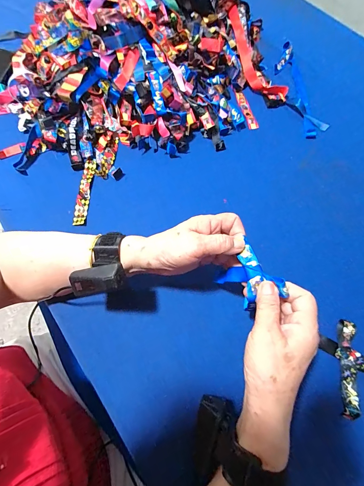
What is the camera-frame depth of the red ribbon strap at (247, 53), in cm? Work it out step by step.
Opposite edges: (227, 10), (285, 101)
Physical size parallel to the image plane ~ 24.5 cm
Size in pixels = sqrt((285 - 227)**2 + (101 - 10)**2) = 108 px
Focal length ~ 250 px
Depth = focal length * physical size / size in pixels = 250 * 24.5 / 108 = 56.7 cm
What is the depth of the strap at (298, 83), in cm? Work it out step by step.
Opposite edges: (283, 43), (324, 132)
Physical size parallel to the image plane ~ 22.1 cm
Size in pixels = sqrt((324 - 283)**2 + (132 - 43)**2) = 98 px
Depth = focal length * physical size / size in pixels = 250 * 22.1 / 98 = 56.4 cm
